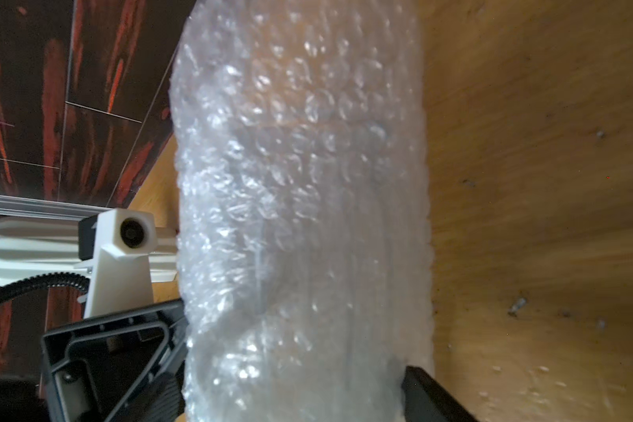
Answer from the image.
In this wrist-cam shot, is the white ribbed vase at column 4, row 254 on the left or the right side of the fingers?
left
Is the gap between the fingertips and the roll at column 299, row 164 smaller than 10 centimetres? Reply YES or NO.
YES
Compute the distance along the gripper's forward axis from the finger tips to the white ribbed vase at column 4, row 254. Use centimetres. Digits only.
18.5
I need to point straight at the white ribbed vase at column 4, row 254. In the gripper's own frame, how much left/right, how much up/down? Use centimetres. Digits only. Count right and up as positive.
-30.8, -5.9
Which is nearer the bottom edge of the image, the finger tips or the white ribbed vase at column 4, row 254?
the finger tips
